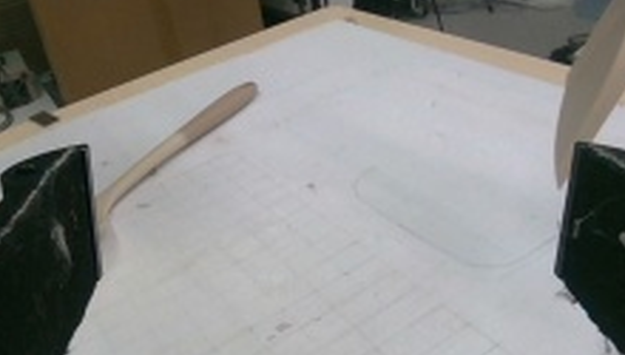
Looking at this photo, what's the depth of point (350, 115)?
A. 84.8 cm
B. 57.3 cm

B.

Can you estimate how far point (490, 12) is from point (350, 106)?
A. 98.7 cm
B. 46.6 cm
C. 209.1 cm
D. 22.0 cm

C.

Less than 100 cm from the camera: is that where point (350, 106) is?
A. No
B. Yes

B.

